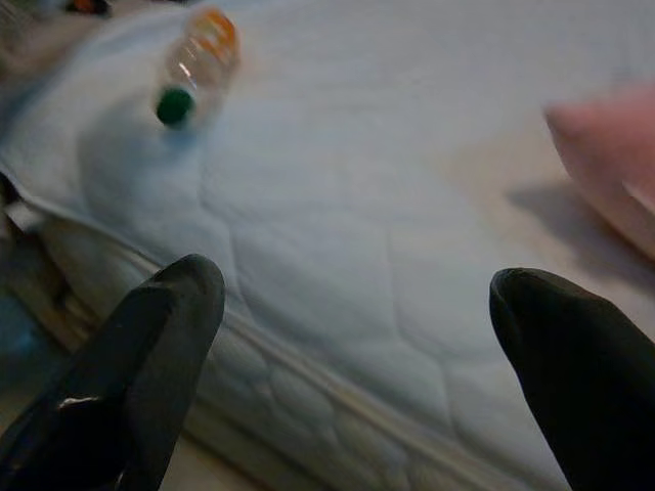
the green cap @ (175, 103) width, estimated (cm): 2.8
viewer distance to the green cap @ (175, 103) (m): 0.365
